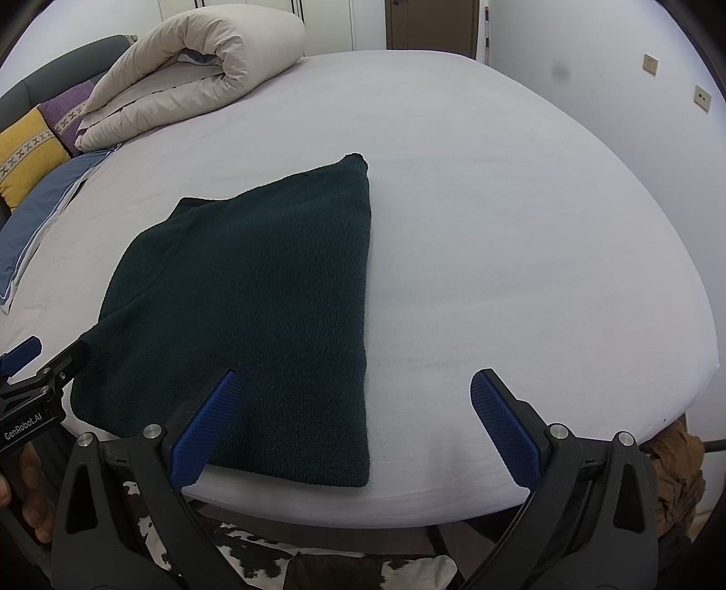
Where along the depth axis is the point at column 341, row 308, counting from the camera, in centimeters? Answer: Maybe 16.6 centimeters.
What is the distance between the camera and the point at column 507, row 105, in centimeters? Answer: I'd say 43.6 centimeters.
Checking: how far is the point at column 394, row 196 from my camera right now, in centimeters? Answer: Estimated at 26.4 centimeters.
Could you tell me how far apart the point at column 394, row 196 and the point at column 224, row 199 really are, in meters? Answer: It's about 0.194 meters.
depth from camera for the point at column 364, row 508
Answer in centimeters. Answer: The point at column 364, row 508 sits about 12.4 centimeters away.
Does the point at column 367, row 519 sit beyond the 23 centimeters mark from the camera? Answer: no
